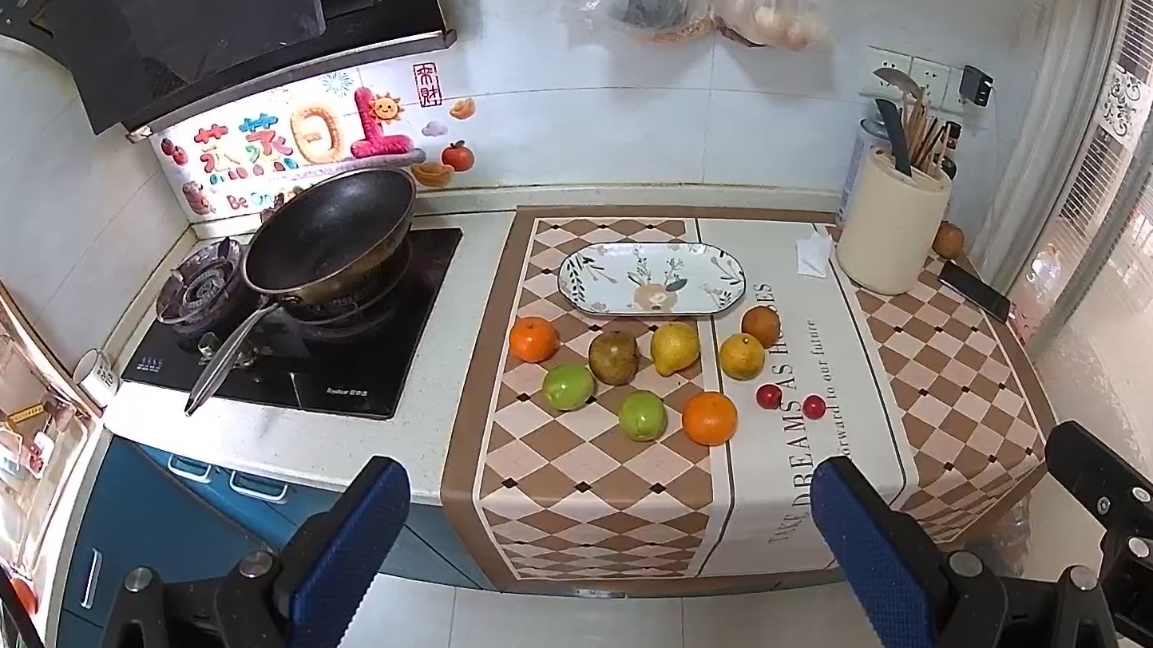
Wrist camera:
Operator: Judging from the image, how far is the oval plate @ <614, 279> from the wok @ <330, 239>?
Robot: roughly 49.6 cm
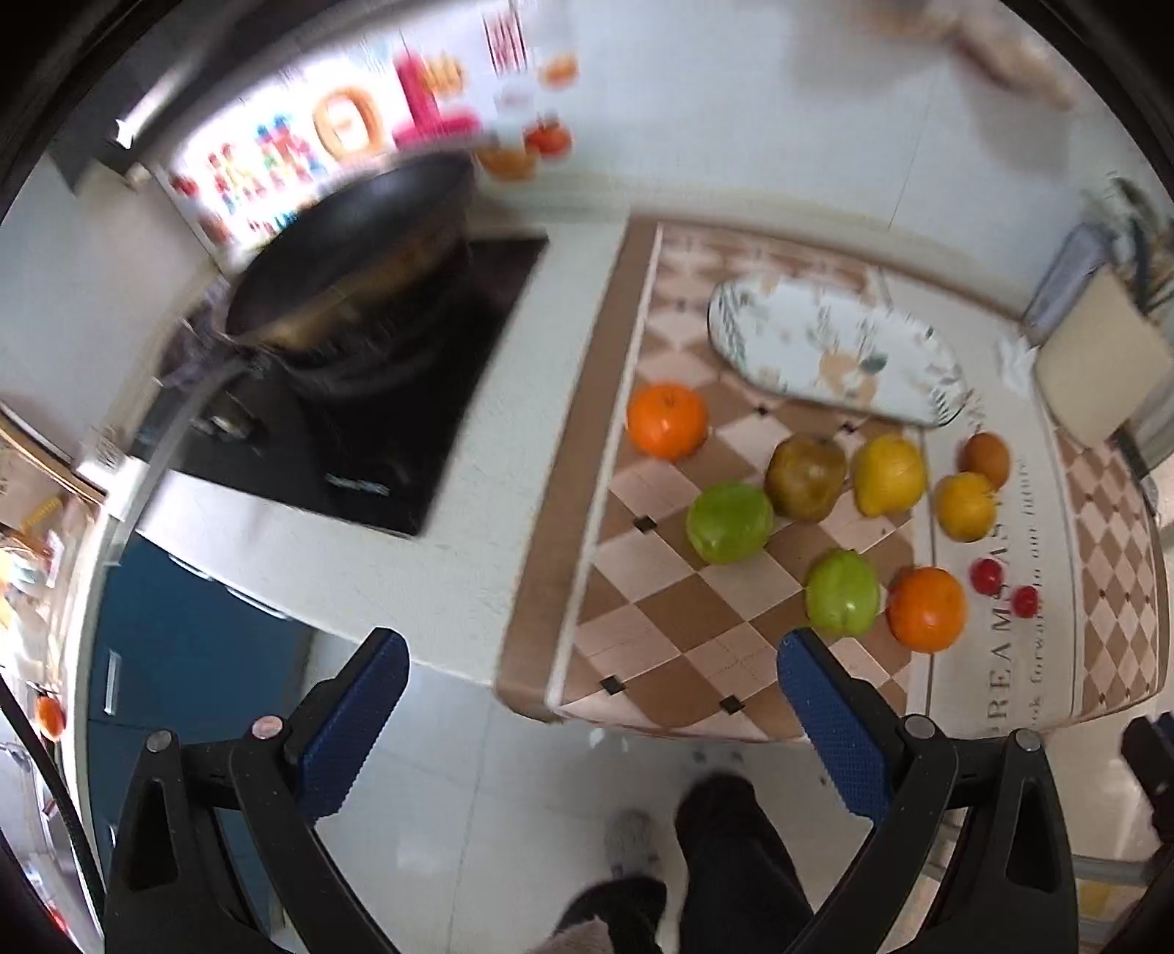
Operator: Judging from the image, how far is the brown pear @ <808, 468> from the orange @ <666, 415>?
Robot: roughly 10.7 cm
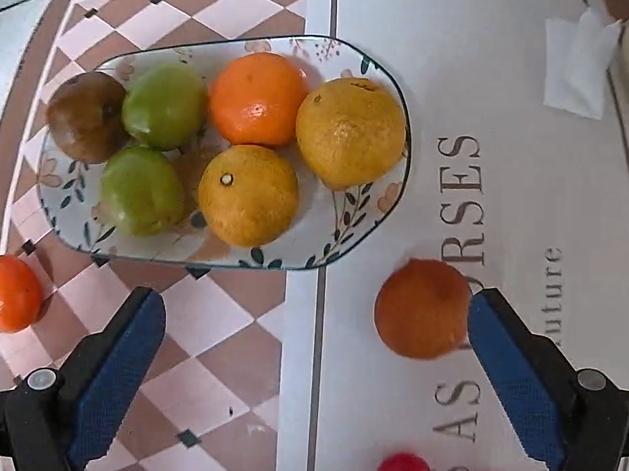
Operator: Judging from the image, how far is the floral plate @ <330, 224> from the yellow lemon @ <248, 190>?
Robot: roughly 6.1 cm
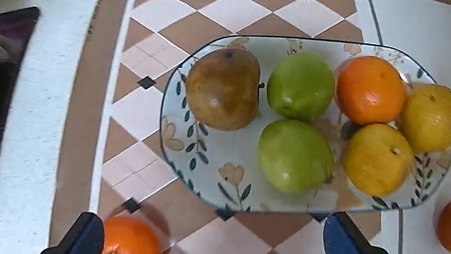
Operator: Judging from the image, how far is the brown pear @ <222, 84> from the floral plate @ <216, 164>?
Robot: roughly 7.5 cm
